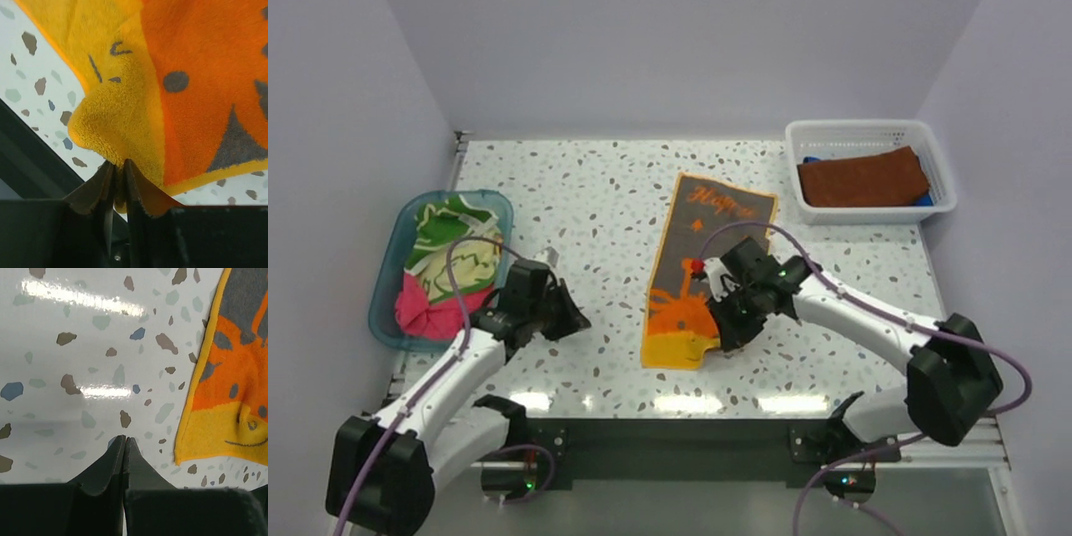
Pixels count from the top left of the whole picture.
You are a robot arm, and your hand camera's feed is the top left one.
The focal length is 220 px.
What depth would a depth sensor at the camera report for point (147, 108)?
16.9 cm
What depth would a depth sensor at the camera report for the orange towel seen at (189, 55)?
16.2 cm
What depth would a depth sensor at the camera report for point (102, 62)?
17.8 cm
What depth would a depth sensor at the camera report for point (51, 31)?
18.0 cm
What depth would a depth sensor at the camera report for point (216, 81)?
16.6 cm
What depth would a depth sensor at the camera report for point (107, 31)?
16.7 cm
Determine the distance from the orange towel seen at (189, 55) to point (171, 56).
1.3 cm
